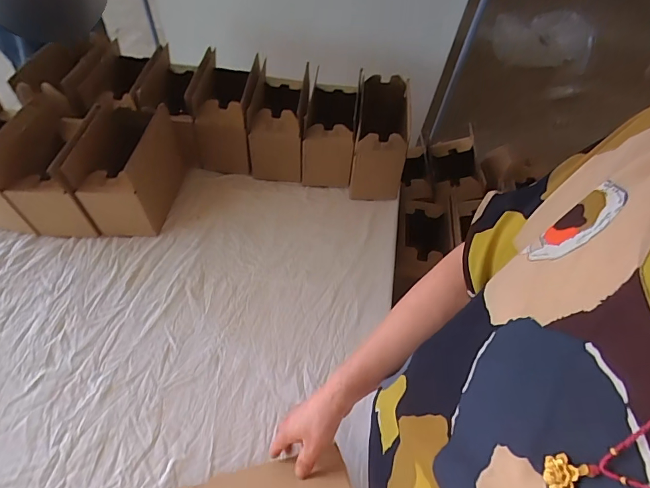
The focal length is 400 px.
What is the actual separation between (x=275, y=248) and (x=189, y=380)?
28.7 centimetres

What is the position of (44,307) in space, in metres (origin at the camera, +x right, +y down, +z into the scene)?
(-0.494, 0.113, 0.700)

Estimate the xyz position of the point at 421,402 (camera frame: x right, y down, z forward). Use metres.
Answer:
(0.082, 0.134, 0.341)

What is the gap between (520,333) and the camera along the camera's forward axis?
0.232 metres

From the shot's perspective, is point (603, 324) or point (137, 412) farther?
point (137, 412)

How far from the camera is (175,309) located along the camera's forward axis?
0.716 metres

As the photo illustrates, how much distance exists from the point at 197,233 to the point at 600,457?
0.742 m

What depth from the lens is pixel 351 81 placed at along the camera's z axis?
0.981 metres

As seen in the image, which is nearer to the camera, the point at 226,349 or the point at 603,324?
the point at 603,324

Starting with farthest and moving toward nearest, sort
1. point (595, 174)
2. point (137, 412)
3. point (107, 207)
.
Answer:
1. point (107, 207)
2. point (137, 412)
3. point (595, 174)

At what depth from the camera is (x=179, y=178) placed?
879mm

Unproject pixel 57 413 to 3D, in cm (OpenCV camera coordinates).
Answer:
(-40.5, 25.6, 60.2)

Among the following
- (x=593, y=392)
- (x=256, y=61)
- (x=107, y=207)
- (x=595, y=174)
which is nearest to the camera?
(x=593, y=392)

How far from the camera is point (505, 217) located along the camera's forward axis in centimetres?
36.1

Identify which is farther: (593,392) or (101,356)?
(101,356)

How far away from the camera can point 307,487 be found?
19.05 inches

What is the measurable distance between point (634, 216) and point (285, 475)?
495 mm

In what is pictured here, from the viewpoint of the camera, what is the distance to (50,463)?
0.563 meters

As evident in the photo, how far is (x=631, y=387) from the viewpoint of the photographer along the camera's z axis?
16.7 centimetres

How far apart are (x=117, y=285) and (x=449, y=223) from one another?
71.7cm

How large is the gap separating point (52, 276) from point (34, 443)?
0.956ft

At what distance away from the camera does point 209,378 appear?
64.8 cm

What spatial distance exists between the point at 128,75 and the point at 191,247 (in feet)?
1.450
